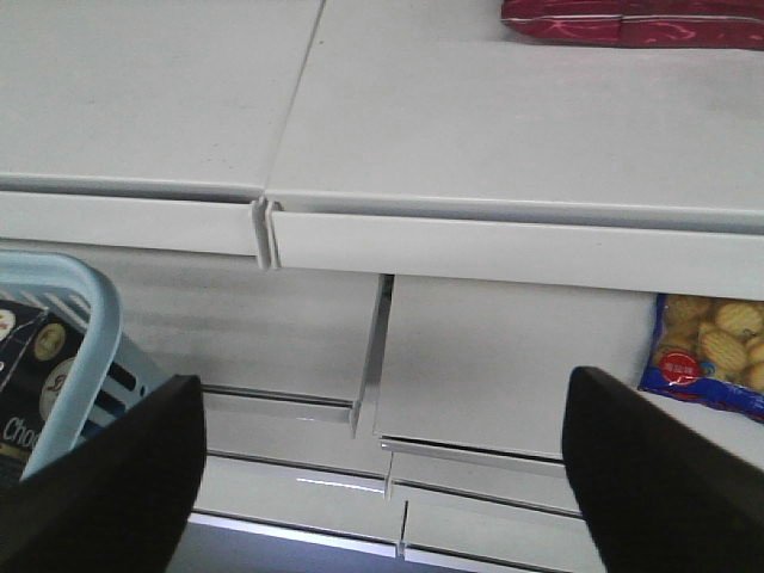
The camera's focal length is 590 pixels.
Is the basket @ x=97, y=324 neither right of the centre nor in the exact middle of the photo?
Answer:
Yes.
After mirroring the image left-to-right, is the basket @ x=97, y=324 on the right or left side?
Answer:
Right.
